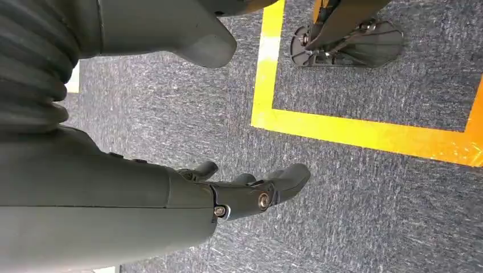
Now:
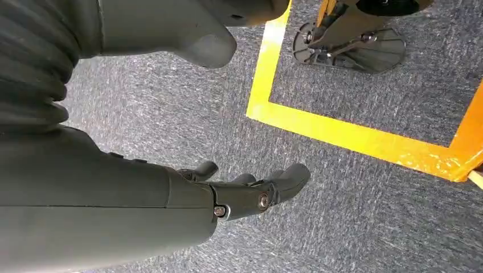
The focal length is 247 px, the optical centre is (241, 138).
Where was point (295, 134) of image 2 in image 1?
[302, 138]
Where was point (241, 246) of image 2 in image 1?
[260, 260]
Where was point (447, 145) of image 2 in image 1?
[462, 130]
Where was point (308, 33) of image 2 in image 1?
[304, 35]
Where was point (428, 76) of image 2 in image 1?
[431, 63]
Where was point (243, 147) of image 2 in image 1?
[251, 157]
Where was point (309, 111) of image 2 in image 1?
[314, 113]
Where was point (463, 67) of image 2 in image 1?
[466, 50]
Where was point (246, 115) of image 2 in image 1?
[251, 124]
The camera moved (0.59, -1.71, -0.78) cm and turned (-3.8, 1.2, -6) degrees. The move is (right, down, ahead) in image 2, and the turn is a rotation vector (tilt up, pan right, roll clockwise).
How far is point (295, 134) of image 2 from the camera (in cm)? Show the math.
In image 1: (302, 138)
Lens distortion: small
Corrected for the turn = (302, 138) rotated by (3.8, -1.2, 6) degrees = (297, 128)
Disparity in y = 128 - 134 = -6 px, too small to triangulate
Estimated depth: about 64.7 cm
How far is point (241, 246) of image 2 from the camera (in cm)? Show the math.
In image 1: (260, 260)
Lens distortion: small
Corrected for the turn = (260, 260) rotated by (3.8, -1.2, 6) degrees = (243, 241)
Disparity in y = 241 - 246 = -5 px, too small to triangulate
Estimated depth: about 77.6 cm
